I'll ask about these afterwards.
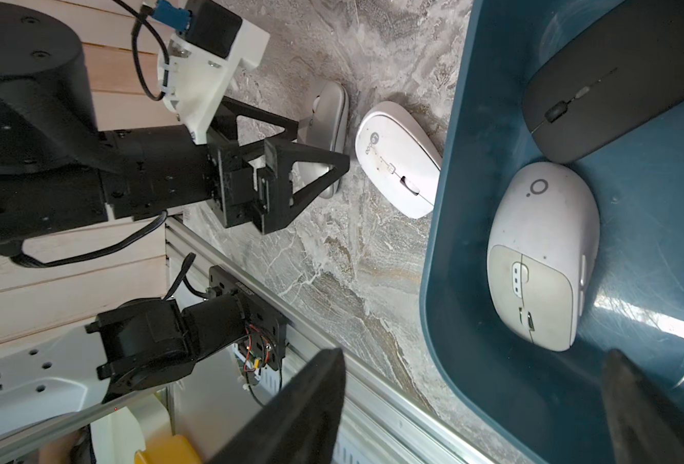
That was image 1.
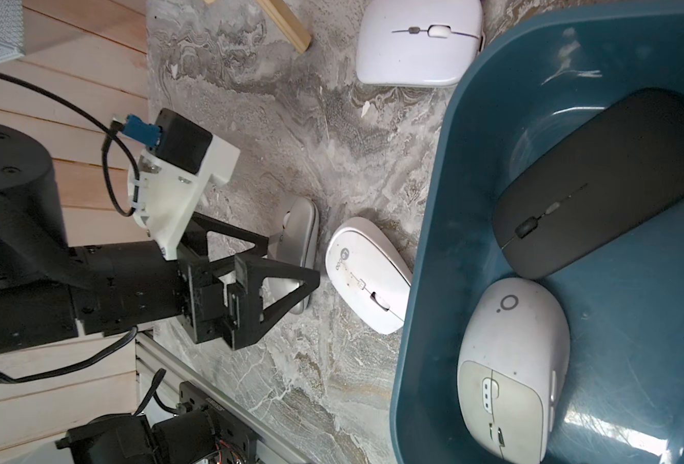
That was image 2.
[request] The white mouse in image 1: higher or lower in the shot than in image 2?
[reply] higher
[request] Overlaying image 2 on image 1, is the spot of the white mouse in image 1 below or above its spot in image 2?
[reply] above
